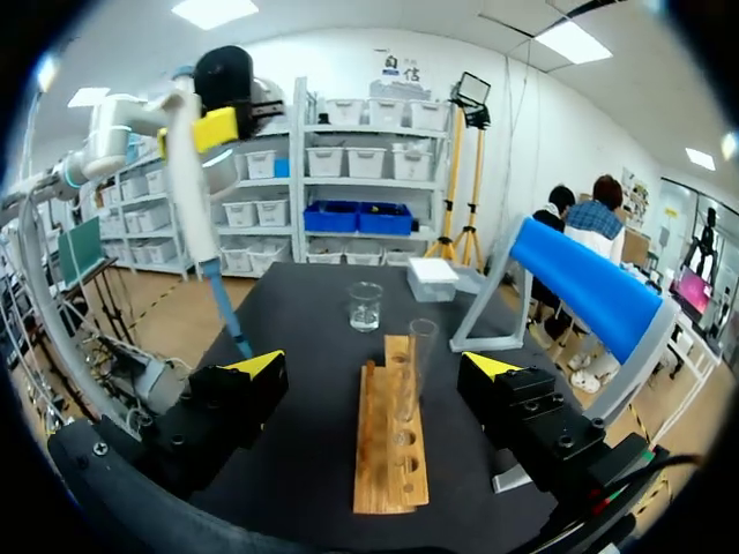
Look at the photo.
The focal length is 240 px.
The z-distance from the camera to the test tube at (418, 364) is 18.6 centimeters.
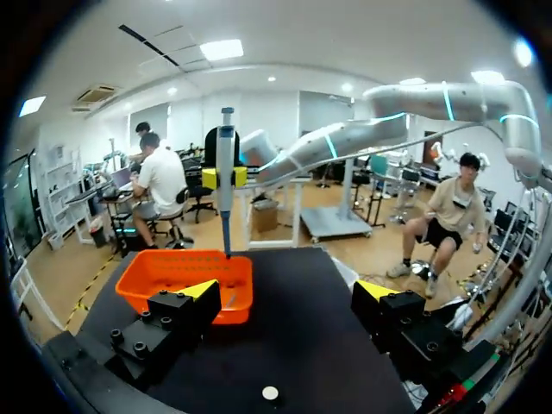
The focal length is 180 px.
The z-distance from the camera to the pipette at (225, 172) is 22.9 centimeters.
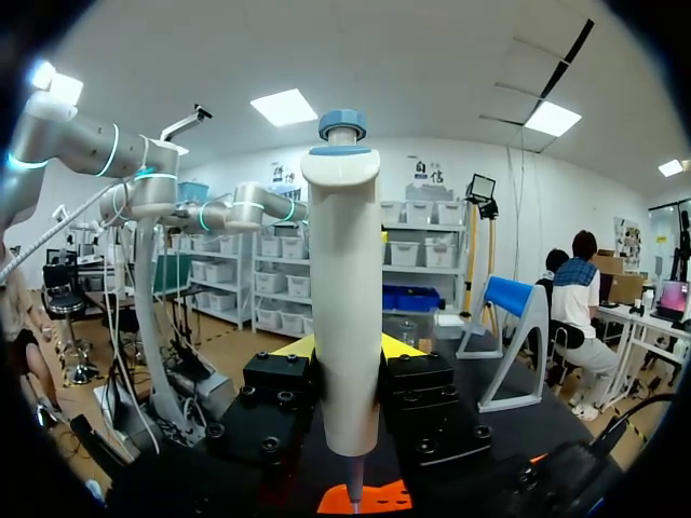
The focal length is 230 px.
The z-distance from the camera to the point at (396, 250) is 218.4 centimeters.
